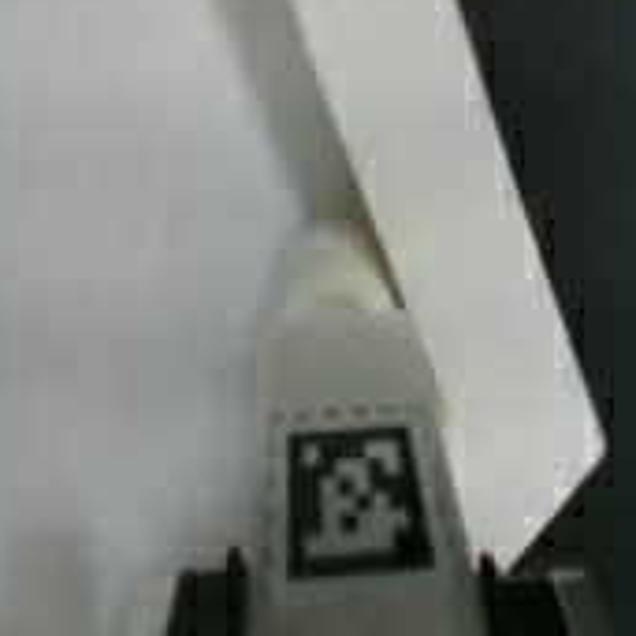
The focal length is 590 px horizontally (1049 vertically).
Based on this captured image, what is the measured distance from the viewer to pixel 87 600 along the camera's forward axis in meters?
0.168

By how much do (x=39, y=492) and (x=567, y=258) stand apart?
14.7 centimetres

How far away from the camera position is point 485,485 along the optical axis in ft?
0.451

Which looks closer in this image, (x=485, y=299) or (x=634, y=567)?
(x=485, y=299)

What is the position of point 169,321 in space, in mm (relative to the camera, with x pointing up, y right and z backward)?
(-1, -39, -154)

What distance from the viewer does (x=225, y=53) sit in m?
0.142

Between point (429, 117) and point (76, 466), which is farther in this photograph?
point (76, 466)

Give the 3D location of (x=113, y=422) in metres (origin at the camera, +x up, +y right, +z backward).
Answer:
(-0.016, -0.055, -0.158)

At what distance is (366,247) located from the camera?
0.139 meters

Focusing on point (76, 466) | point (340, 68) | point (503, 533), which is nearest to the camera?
point (340, 68)

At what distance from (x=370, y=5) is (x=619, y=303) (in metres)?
0.091

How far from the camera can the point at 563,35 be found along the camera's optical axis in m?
0.147

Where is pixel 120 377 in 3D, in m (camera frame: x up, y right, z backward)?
(-0.009, -0.052, -0.156)

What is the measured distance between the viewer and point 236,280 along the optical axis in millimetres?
152

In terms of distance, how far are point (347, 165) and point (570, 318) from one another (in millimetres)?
67

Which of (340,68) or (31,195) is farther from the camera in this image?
(31,195)

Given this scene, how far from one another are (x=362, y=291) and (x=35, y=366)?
88 millimetres

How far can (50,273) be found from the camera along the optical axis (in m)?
0.150

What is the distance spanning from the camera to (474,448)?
136 mm

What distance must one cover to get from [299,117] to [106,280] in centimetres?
5.5

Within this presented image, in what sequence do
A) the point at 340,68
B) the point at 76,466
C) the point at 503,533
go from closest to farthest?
the point at 340,68, the point at 503,533, the point at 76,466

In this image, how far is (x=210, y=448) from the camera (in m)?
0.161
